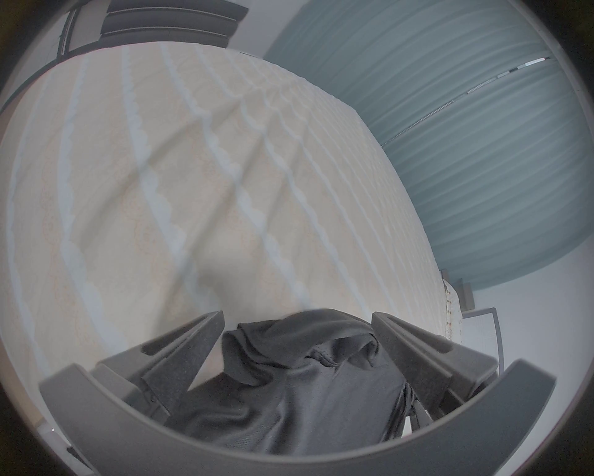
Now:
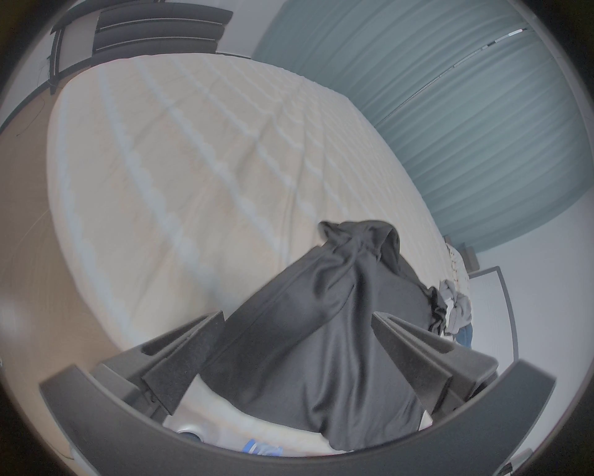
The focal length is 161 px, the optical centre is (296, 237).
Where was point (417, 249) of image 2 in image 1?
[410, 309]
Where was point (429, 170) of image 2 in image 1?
[434, 199]
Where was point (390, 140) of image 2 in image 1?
[396, 163]
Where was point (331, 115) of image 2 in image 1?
[324, 124]
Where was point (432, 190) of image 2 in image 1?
[434, 220]
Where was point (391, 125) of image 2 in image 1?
[398, 147]
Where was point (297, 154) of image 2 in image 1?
[219, 186]
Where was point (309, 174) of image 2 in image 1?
[231, 226]
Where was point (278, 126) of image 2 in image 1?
[207, 136]
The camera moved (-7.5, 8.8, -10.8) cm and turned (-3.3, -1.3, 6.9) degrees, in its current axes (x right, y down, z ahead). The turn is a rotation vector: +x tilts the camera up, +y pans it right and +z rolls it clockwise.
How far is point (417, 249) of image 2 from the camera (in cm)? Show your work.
In image 1: (410, 309)
Lens distortion: too large to triangulate
Depth by eye ≈ 45.0 cm
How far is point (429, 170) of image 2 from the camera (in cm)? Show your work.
In image 1: (434, 199)
Lens distortion: too large to triangulate
Depth by eye ≈ 110.4 cm
